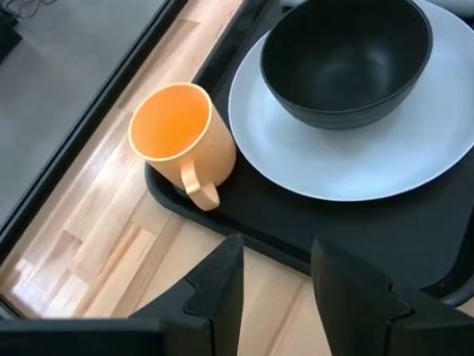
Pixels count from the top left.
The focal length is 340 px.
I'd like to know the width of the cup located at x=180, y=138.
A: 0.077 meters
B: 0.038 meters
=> A
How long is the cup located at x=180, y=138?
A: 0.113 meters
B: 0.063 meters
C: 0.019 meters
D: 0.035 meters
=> A
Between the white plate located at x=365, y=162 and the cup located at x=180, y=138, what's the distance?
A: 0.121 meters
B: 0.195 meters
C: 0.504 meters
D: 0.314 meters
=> B
